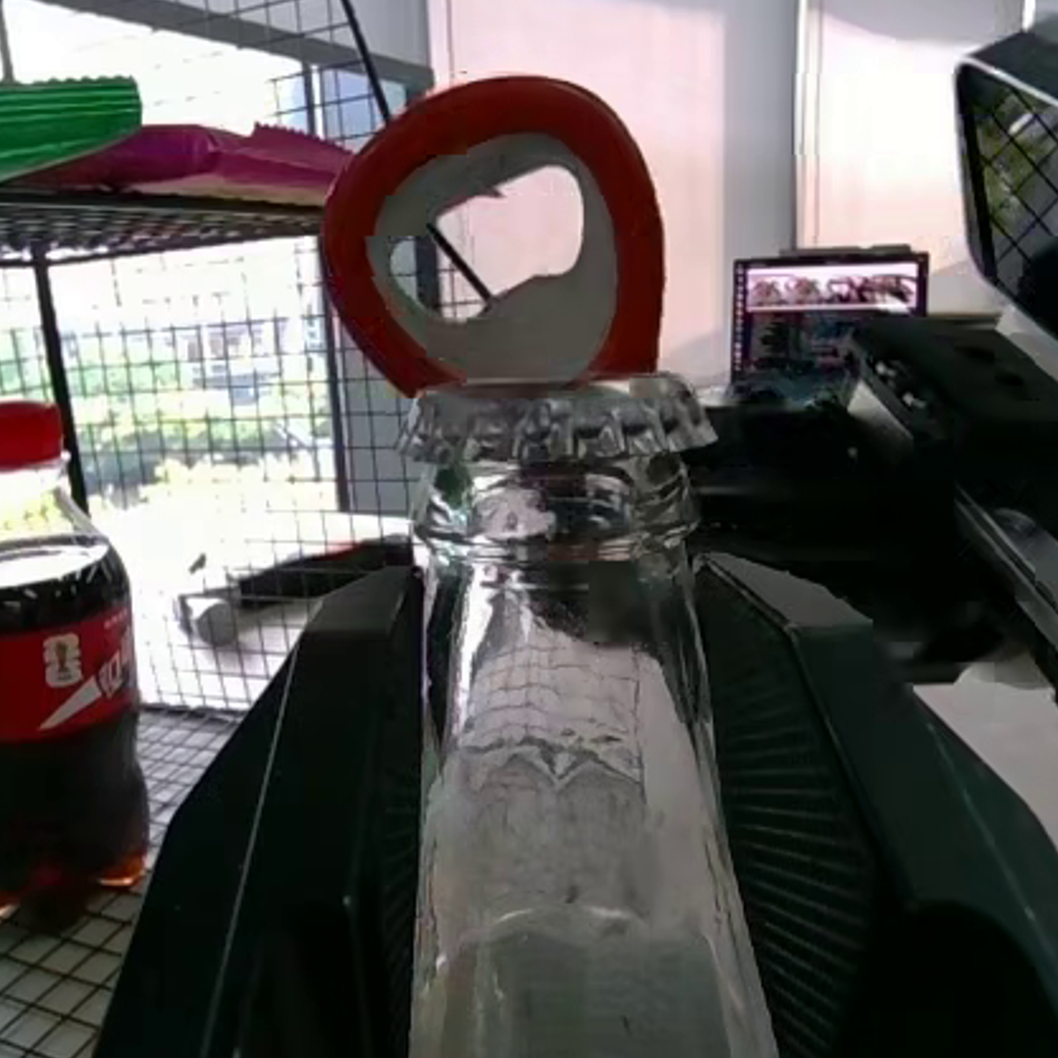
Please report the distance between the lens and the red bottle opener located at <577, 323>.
3.9in.
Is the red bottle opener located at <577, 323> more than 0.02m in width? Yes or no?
Yes.
